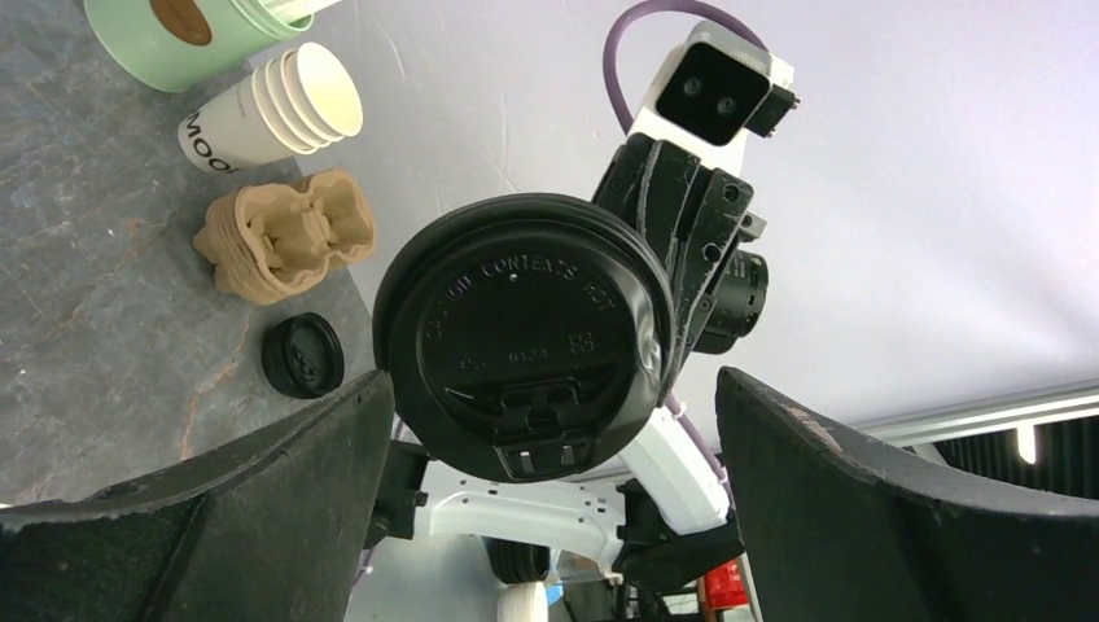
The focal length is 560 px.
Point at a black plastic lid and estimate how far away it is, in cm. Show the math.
Pixel: (303, 350)
Edges: (265, 370), (340, 345)
Span in pixels = sqrt((340 - 265)^2 + (370 - 345)^2) = 79 px
Actual span ≈ 8.6 cm
Depth = focal length * actual span / span in pixels = 560 * 8.6 / 79 = 61.0 cm
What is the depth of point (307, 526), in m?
0.098
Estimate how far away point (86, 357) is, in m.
0.416
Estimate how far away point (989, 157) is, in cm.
62.5
